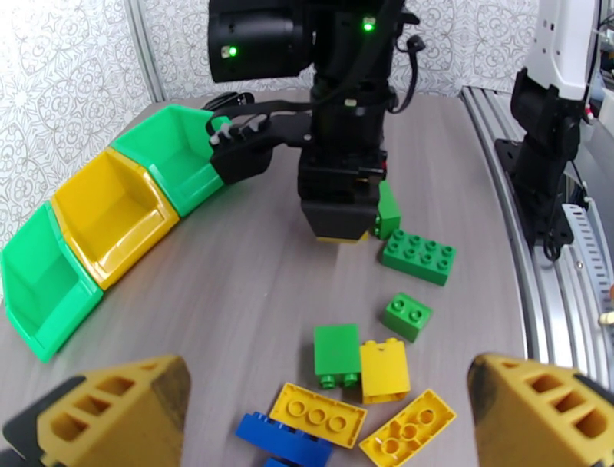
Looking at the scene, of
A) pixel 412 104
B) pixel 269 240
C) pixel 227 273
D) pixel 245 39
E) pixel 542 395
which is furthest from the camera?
pixel 412 104

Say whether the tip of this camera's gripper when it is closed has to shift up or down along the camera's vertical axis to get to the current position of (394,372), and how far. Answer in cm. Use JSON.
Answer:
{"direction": "down", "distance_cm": 5.3}

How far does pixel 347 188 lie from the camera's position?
22.5cm

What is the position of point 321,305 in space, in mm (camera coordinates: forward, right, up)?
(273, 0, -70)

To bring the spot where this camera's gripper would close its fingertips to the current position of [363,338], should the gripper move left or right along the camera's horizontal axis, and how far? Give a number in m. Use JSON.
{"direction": "right", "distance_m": 0.032}

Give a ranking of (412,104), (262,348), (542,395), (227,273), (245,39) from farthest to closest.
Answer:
(412,104)
(227,273)
(262,348)
(245,39)
(542,395)

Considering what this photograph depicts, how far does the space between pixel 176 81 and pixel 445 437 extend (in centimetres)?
84.4

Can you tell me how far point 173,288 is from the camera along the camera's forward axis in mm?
295

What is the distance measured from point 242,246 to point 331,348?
6.17 inches

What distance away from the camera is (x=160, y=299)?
0.941ft

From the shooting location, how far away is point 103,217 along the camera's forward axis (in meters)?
0.379

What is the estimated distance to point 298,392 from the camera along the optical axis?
0.213 metres

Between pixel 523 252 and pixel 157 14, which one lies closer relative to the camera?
pixel 523 252

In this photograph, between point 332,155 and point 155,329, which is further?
point 155,329

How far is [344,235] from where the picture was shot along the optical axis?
0.851 ft

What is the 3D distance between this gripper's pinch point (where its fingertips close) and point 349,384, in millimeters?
138

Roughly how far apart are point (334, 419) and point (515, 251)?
0.248 meters

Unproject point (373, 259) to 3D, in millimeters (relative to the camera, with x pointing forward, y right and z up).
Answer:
(302, 49, -33)

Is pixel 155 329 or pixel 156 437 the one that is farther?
pixel 155 329

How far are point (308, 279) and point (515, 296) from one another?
199mm

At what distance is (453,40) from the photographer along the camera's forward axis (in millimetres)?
508

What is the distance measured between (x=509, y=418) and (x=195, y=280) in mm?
297

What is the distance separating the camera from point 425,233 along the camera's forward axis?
1.041 ft

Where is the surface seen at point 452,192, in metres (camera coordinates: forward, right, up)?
(0.354, 0.154, 0.037)

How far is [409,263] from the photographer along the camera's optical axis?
27.4 cm

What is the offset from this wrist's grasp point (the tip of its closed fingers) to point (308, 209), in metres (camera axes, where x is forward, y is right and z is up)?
(0.151, -0.012, 0.059)

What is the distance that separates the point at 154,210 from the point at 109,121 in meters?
0.444
